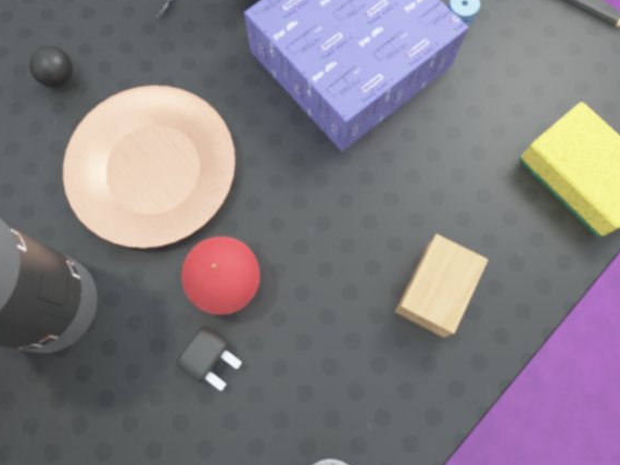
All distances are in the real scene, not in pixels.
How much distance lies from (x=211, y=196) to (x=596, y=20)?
1.406 ft

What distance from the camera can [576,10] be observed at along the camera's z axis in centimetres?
62.7

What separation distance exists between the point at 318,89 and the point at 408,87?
9.3cm

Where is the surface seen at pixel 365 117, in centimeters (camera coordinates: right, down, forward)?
(5.0, -10.4, 55.0)

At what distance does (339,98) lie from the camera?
527 millimetres

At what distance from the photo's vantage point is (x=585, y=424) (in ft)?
4.12

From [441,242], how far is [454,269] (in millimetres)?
25

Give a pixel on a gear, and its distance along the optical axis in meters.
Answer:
[465, 5], 0.617 meters

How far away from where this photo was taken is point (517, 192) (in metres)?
0.58

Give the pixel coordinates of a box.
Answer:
[353,37]

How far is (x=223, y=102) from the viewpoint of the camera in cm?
60.0

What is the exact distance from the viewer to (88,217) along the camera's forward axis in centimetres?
55.1

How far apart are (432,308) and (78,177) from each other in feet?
1.12

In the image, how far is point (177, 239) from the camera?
0.55 metres

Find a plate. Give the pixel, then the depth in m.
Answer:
(149, 166), 0.578 m

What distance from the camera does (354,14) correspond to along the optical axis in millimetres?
548

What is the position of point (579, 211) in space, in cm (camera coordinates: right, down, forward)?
(24.3, -1.9, 56.0)
